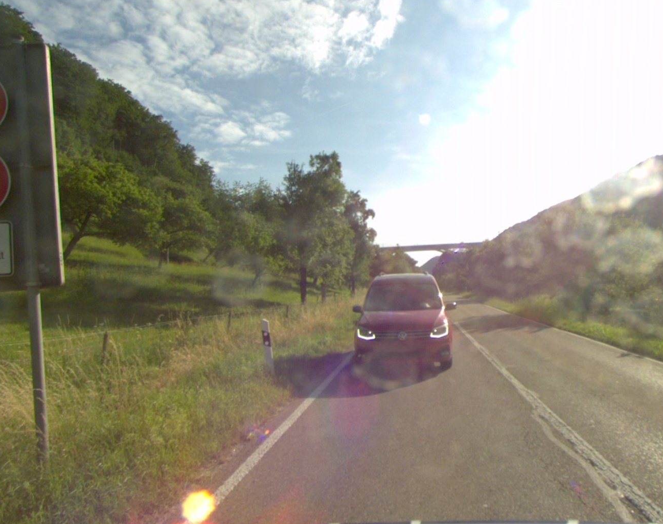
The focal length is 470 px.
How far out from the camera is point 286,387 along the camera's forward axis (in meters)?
7.38

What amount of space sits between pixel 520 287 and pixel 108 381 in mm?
39658

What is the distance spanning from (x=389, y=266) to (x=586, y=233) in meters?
54.6

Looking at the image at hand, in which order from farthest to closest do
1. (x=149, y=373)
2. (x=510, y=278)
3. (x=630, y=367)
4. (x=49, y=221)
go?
1. (x=510, y=278)
2. (x=149, y=373)
3. (x=630, y=367)
4. (x=49, y=221)

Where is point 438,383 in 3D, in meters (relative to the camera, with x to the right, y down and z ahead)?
(1.82, 2.03, 7.51)

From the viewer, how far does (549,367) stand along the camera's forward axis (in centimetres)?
809

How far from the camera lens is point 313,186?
89.8ft

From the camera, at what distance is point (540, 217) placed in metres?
23.9

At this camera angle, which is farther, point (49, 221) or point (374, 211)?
point (374, 211)

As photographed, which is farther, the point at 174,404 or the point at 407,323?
the point at 407,323

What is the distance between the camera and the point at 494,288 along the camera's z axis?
49.7 metres

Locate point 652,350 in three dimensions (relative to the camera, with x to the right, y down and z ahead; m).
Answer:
(6.57, 1.79, 8.42)

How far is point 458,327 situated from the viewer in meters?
16.3

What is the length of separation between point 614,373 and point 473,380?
2521mm

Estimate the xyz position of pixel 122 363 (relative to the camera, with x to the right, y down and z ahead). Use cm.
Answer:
(-386, 197, 967)

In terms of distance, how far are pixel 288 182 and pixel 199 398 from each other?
20.6m

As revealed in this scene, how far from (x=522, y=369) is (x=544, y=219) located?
55.1 feet

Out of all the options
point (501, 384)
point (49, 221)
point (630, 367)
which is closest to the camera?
point (49, 221)

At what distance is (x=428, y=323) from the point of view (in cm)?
809

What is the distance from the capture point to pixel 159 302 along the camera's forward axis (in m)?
22.9

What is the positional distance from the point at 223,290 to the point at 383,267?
52.4 m

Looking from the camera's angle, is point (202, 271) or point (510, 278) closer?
point (202, 271)

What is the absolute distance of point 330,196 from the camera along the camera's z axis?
24723 mm
